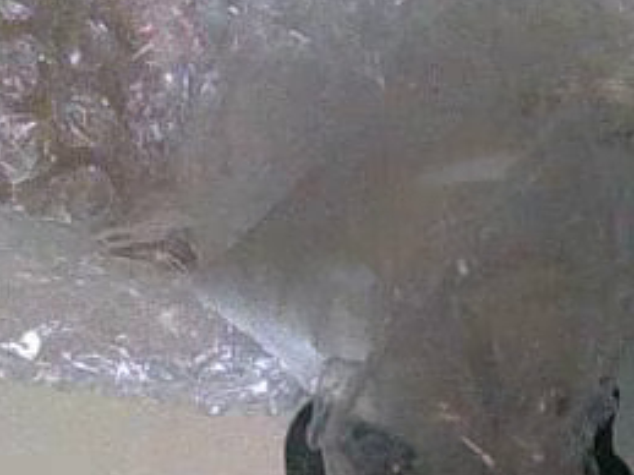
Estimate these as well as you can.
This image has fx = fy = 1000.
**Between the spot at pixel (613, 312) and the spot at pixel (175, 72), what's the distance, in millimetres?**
Approximately 70 millimetres.

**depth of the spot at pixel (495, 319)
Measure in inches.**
Roughly 2.5 inches from the viewpoint.

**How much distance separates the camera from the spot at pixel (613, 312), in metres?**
Depth: 0.067 metres.

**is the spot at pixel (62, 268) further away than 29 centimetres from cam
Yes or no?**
No

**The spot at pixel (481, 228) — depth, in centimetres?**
6.9 centimetres.

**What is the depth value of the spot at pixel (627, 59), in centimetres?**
Somewhere near 10.7 centimetres.

